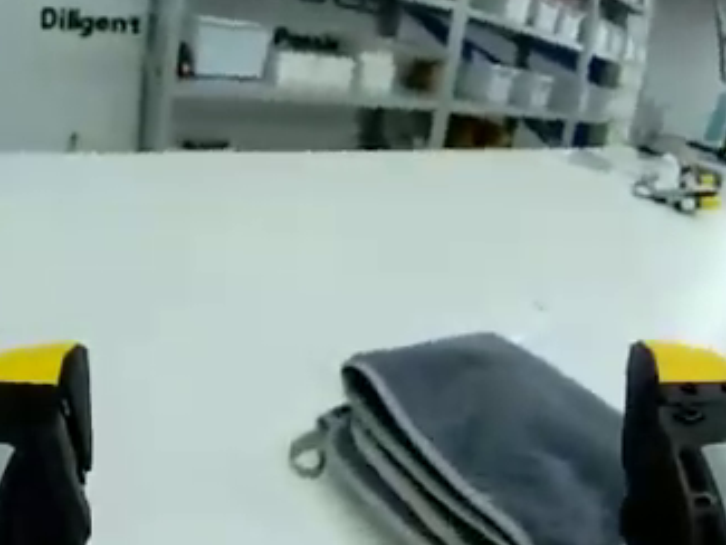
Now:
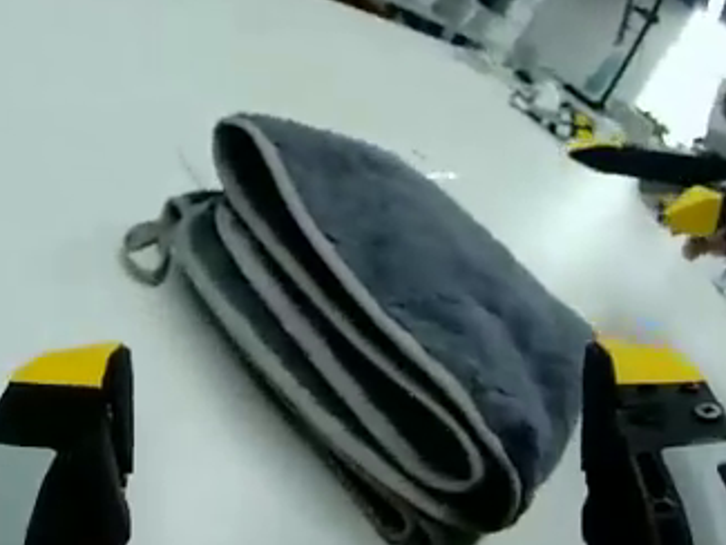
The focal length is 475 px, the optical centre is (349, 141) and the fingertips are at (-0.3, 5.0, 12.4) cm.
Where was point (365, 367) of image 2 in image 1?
[456, 521]
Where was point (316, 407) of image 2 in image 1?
out of view
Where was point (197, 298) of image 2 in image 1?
[346, 486]
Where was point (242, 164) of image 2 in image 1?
[363, 393]
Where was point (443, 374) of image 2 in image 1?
[504, 519]
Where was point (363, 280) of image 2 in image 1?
[452, 462]
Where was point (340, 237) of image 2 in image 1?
[436, 434]
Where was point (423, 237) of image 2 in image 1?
[509, 411]
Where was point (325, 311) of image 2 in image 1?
[428, 487]
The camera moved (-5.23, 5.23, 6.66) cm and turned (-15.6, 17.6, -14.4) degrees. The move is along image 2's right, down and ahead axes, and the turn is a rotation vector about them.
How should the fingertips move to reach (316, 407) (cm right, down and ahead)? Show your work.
Match in image 1: out of view, so can't triangulate
Depth by eye ≈ 13.7 cm
Right of the camera ≈ -1.1 cm
Down from the camera ≈ 8.7 cm
From the fingertips = (right, down, depth) - fingertips = (-1.1, 8.7, 13.7) - (-0.3, 5.0, 12.4) = (-0.8, 3.7, 1.3) cm
Would the fingertips close on that exact spot? no
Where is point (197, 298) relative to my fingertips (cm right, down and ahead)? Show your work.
Match in image 1: (346, 486)
Lens distortion: too large to triangulate
Depth by eye ≈ 18.8 cm
Right of the camera ≈ -6.5 cm
Down from the camera ≈ 6.7 cm
From the fingertips = (right, down, depth) - fingertips = (-6.5, 6.7, 18.8) - (-0.3, 5.0, 12.4) = (-6.2, 1.7, 6.4) cm
Would the fingertips close on that exact spot? no
